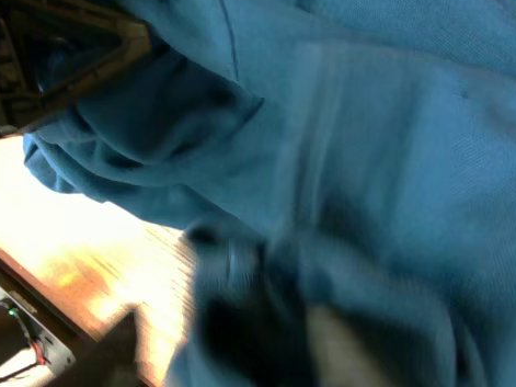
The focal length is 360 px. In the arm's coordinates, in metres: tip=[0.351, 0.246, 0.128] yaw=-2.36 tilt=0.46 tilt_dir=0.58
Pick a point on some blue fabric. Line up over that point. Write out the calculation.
Blue fabric: pixel (355, 124)
Spot straight below the gripper: (326, 195)
Error right in the image ≈ 0.010 m
Error up in the image ≈ 0.038 m
Image right, in the arm's axes = (cos(yaw), sin(yaw)) = (cos(-2.36), sin(-2.36)) = (-0.710, -0.704)
Image up, in the arm's axes = (-sin(yaw), cos(yaw)) = (0.704, -0.710)
Move = error right × image right + error up × image up = 0.010 × (-0.710, -0.704) + 0.038 × (0.704, -0.710) = (0.020, -0.034) m
Goal = tip + move = (0.351, 0.246) + (0.020, -0.034) = (0.371, 0.212) m
Length of the move = √(0.020² + (-0.034)²) = 0.039 m
Lined up to begin with (within 0.02 m)? 0.039 ≥ 0.02, so no
